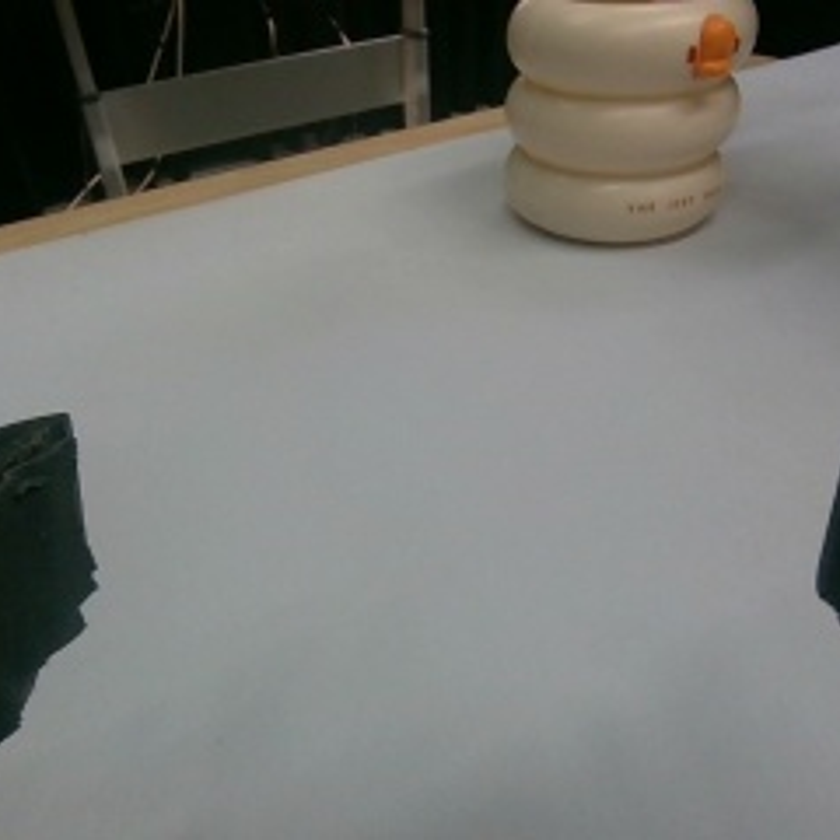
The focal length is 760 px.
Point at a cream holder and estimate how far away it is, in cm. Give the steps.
Pixel: (624, 103)
Endpoints: (509, 120), (733, 120)
Size in pixels = 733 - 509 = 224 px
True size: about 9.4 cm
Distance from the camera = focal length * true size / size in pixels = 760 * 9.4 / 224 = 31.9 cm
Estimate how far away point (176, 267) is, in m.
0.359
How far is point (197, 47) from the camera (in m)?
1.743
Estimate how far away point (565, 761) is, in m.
0.160
